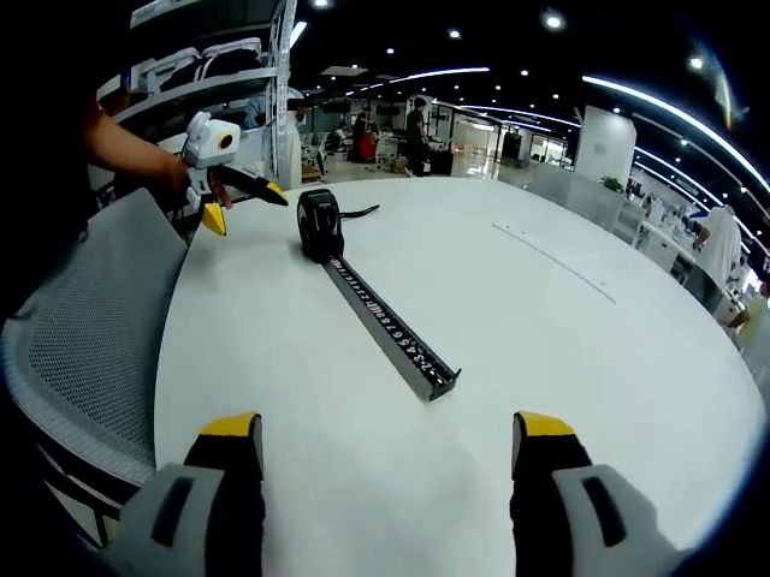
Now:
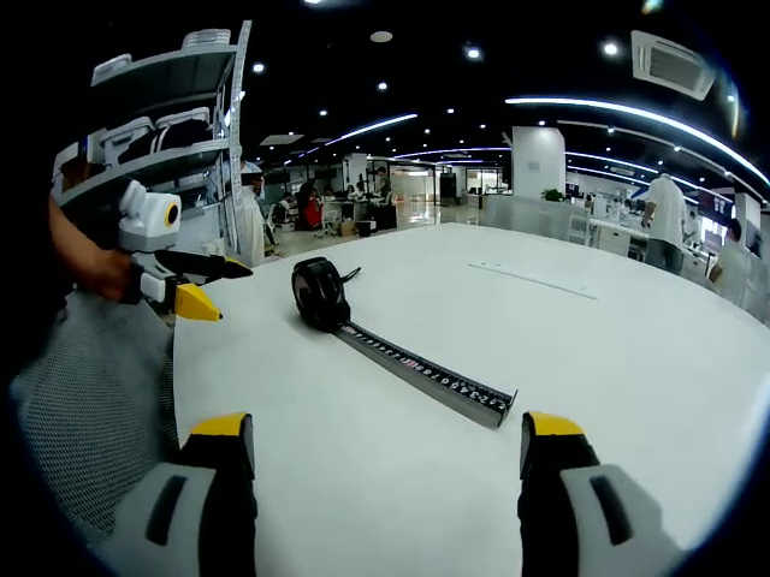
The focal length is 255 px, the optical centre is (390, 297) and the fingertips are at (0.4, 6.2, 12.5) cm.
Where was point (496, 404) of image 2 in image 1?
[434, 376]
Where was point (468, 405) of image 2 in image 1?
[411, 368]
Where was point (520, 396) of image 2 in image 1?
[472, 376]
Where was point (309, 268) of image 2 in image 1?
[309, 198]
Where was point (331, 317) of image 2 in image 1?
[323, 249]
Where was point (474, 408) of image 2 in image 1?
[414, 372]
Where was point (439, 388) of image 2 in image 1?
[390, 341]
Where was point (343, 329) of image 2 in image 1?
[331, 262]
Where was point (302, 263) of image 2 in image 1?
[305, 193]
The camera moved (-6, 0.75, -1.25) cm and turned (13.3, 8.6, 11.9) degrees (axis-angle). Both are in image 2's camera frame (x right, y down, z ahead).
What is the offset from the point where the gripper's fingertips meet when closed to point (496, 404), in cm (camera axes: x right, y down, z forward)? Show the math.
In image 1: (434, 376)
Lens distortion: too large to triangulate
Estimated depth: about 17.2 cm
Right of the camera: about 8.2 cm
Down from the camera: about 8.3 cm
Offset = (right, down, depth) - fingertips = (8.2, 8.3, 17.2) - (0.4, 6.2, 12.5) = (7.8, 2.1, 4.7) cm
Between the fingers? no
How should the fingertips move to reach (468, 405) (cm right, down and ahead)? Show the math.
In image 1: (411, 368)
Lens distortion: too large to triangulate
Estimated depth: about 18.3 cm
Right of the camera: about 6.2 cm
Down from the camera: about 8.6 cm
Offset = (right, down, depth) - fingertips = (6.2, 8.6, 18.3) - (0.4, 6.2, 12.5) = (5.8, 2.4, 5.8) cm
Between the fingers? no
